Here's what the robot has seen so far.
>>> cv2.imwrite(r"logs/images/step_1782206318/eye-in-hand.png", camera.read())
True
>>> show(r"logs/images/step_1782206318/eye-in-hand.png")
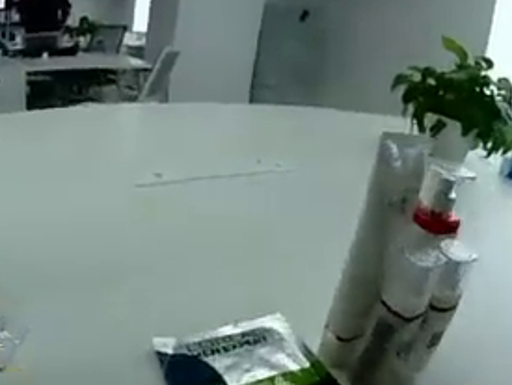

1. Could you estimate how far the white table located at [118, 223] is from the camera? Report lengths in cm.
45.1 cm
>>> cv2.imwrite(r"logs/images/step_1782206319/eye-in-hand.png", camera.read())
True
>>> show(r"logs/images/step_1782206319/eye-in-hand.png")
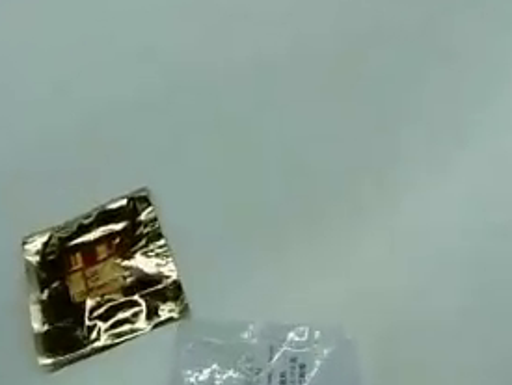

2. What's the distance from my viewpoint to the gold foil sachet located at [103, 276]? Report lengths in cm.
14.7 cm
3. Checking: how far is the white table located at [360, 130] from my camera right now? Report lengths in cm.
19.1 cm
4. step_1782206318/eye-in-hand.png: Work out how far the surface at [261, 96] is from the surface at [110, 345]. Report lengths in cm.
391.5 cm
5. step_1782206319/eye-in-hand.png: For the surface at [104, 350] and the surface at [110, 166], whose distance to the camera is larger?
The surface at [110, 166]
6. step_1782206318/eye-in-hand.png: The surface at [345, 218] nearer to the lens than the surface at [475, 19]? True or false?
True
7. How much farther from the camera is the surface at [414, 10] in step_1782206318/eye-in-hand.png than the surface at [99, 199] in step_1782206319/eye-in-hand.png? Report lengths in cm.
241.2 cm
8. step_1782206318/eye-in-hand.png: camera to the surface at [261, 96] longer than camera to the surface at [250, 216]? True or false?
True
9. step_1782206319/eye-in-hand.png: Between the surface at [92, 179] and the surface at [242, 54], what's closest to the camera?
The surface at [92, 179]
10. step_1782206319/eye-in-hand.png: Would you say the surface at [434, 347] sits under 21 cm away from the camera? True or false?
True
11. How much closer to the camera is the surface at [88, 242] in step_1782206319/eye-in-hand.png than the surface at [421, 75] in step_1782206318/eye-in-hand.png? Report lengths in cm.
86.3 cm
